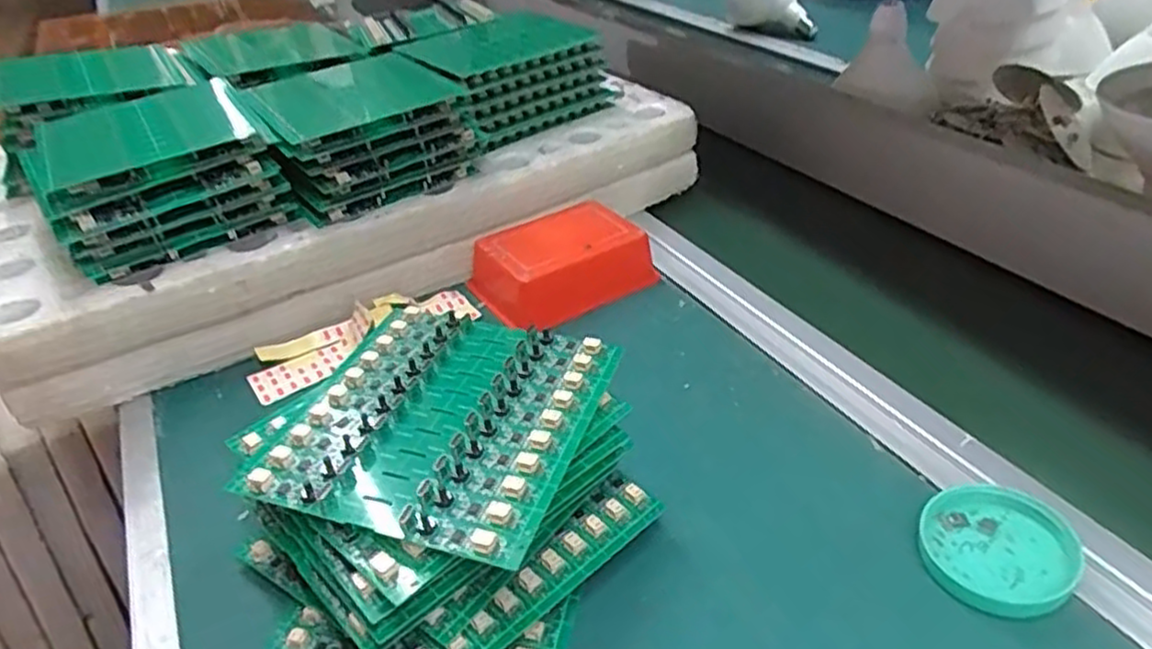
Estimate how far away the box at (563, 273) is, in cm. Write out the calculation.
Edges: (474, 296), (648, 236)
True span ≈ 14.2 cm
Apparent span = √((648 − 474)² + (296 − 236)²) = 184 px
Focal length ≈ 740 px
Depth = focal length × true span / apparent span = 740 × 14.2 / 184 = 57.1 cm
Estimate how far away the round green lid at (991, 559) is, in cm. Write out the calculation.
Edges: (919, 551), (1083, 551)
True span ≈ 7.9 cm
Apparent span = 1083 − 919 = 164 px
Depth = focal length × true span / apparent span = 740 × 7.9 / 164 = 35.6 cm
